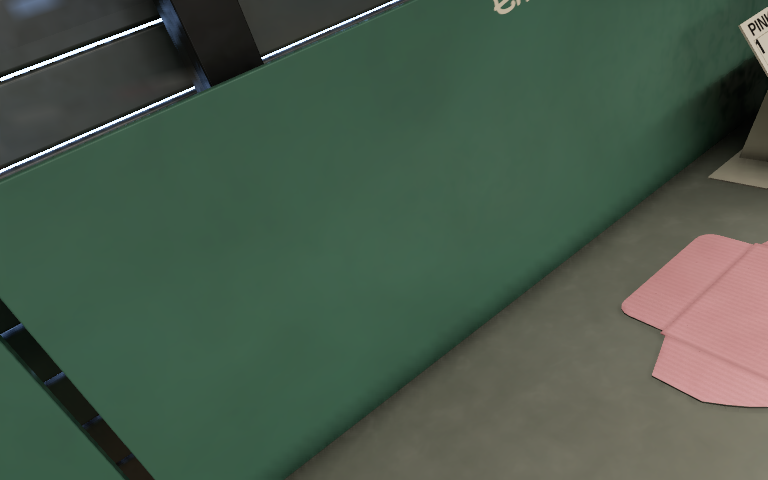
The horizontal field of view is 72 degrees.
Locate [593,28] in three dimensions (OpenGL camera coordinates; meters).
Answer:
(0.295, 0.298, -0.746)

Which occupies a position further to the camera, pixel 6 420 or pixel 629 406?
pixel 629 406

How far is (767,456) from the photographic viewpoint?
52.2 centimetres

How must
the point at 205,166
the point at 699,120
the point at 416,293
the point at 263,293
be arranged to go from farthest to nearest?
the point at 699,120
the point at 416,293
the point at 263,293
the point at 205,166

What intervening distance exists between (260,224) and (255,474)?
316 millimetres

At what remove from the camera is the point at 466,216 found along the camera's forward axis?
0.71 m

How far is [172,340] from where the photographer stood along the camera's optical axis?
53.8 centimetres

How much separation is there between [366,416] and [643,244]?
508 millimetres

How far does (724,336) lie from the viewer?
64.9 cm

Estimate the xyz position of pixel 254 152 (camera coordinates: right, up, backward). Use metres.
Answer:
(-0.129, 0.087, -0.529)

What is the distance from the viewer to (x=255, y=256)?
1.843 ft

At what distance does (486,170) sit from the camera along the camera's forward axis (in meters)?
0.71

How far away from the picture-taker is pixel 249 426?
24.40 inches

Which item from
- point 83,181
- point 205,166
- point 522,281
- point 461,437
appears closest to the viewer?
point 83,181

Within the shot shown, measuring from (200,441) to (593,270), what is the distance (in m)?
0.61

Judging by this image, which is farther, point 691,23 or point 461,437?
point 691,23

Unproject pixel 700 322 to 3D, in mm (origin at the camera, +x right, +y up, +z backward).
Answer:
(404, -105, -677)

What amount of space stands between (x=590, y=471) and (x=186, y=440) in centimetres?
43.6

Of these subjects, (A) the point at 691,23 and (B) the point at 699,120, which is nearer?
(A) the point at 691,23

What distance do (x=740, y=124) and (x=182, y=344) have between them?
1106 millimetres

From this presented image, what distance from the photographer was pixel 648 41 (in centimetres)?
82.2

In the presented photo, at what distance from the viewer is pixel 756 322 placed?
65.2 centimetres

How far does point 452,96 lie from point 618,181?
0.40 meters
